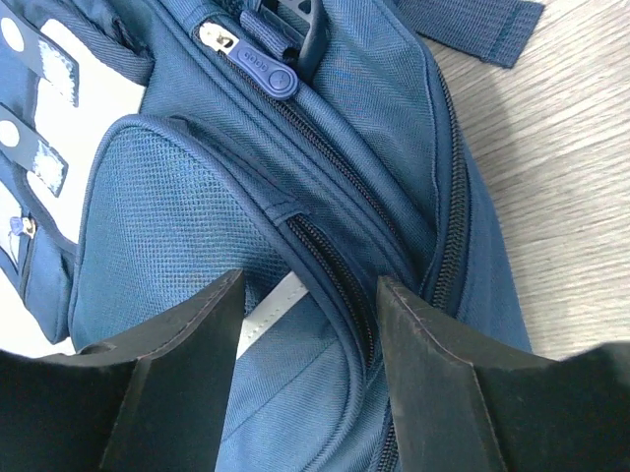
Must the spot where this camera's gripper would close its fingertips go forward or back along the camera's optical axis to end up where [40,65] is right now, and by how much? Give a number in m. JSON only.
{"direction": "forward", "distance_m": 0.036}

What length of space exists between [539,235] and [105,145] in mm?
185

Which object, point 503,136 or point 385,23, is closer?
point 385,23

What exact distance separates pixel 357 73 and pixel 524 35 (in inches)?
3.02

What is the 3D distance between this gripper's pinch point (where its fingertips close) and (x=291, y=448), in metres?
0.070

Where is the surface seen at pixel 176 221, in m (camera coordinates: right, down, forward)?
(-0.053, -0.005, 0.145)

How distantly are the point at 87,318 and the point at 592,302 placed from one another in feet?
0.816

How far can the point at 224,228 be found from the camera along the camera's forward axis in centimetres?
13.6

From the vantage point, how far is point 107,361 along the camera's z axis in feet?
0.206

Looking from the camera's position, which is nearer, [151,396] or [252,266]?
[151,396]

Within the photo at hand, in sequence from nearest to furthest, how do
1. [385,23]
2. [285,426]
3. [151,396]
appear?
[151,396] → [385,23] → [285,426]

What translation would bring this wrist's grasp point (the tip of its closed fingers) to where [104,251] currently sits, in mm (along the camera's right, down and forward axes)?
(-96, -11, 28)

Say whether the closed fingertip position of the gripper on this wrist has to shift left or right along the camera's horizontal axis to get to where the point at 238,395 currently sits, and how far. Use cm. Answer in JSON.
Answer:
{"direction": "left", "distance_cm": 3.0}

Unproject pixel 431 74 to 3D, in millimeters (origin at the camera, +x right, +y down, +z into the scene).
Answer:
(38, -54, 128)

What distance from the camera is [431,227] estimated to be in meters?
0.140

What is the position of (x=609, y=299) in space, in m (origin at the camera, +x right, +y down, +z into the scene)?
(0.117, 0.026, 0.152)

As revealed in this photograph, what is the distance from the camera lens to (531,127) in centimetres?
16.2

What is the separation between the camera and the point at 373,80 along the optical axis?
0.459 feet

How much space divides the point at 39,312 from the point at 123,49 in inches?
8.71

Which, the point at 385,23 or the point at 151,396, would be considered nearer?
the point at 151,396

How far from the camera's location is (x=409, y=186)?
13.9cm

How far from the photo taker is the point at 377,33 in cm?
13.5

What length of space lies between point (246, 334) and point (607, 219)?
14.8cm

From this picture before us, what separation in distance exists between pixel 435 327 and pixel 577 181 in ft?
0.359

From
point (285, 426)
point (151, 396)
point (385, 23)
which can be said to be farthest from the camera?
point (285, 426)

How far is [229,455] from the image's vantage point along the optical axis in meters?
0.176

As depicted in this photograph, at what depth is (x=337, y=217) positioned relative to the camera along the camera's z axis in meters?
0.136
